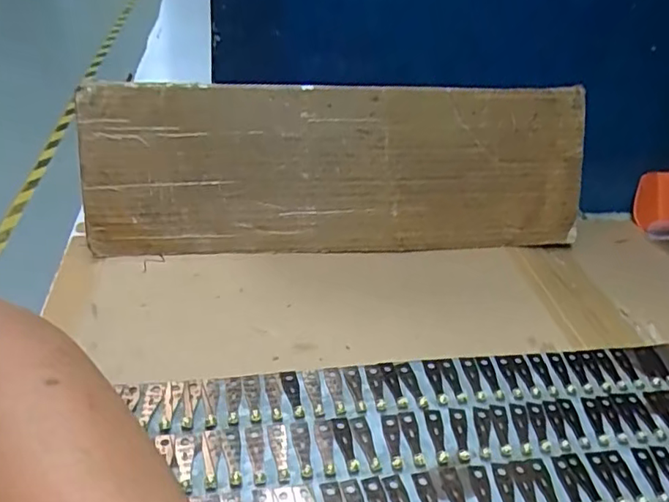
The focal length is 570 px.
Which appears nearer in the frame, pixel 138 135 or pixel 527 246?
pixel 138 135

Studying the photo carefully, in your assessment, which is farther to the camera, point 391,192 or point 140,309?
point 391,192

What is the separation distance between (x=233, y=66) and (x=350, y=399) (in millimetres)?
345

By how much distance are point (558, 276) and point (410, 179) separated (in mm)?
155

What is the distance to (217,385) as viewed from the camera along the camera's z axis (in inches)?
13.08

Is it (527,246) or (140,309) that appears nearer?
(140,309)

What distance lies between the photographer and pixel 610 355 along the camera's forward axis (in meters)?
0.38

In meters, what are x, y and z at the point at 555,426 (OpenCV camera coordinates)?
(0.129, 0.102, 0.332)

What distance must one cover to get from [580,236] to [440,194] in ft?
0.50

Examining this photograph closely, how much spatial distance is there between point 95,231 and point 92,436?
0.32 meters

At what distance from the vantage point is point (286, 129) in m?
0.48

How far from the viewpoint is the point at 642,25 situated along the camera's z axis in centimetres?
48.9

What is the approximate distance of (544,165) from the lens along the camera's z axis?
51.6 centimetres

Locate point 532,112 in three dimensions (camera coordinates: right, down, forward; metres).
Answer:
(0.176, -0.124, 0.506)

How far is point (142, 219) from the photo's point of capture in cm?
45.7

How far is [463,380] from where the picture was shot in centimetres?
34.9

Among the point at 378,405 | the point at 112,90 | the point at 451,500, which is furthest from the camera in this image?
the point at 112,90

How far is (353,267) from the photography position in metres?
0.48

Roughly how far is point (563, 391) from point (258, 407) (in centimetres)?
18.6

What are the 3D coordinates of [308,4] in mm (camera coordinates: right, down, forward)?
(-19, -182, 419)

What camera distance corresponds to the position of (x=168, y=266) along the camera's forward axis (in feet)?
1.51

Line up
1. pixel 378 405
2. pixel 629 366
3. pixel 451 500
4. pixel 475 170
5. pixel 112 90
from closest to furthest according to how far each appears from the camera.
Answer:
1. pixel 451 500
2. pixel 378 405
3. pixel 629 366
4. pixel 112 90
5. pixel 475 170

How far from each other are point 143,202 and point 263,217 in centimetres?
9.7
